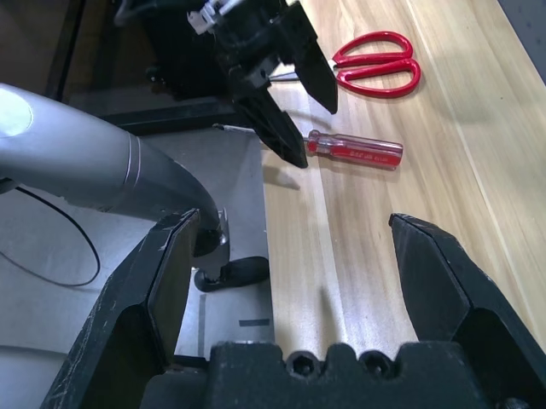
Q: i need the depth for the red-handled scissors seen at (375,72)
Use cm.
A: 35.3 cm.
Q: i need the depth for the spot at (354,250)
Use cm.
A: 28.0 cm.
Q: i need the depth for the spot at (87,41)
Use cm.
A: 133.1 cm.
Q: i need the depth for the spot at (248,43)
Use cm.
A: 21.8 cm.
